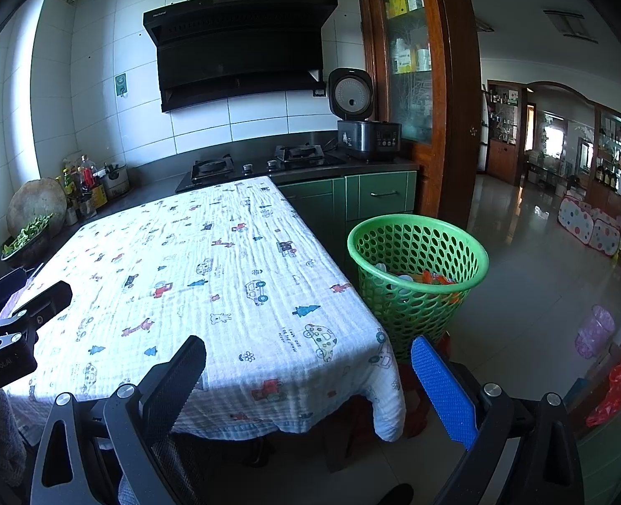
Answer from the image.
Q1. In this picture, how far from the camera is the spot at (516,315)? No need to be exact. Reply in plain English.
A1. About 1182 millimeters from the camera.

Q2. The spot at (275,164) further away than the spot at (298,110)?
A2. No

Q3. Which is farther out, the spot at (121,262) or the spot at (422,263)? Reply in plain English.
A3. The spot at (422,263), by depth.

Q4. Along the viewing direction, how far away is the spot at (390,453)? No need to be exact. Reply in plain English.
A4. Around 688 millimeters.

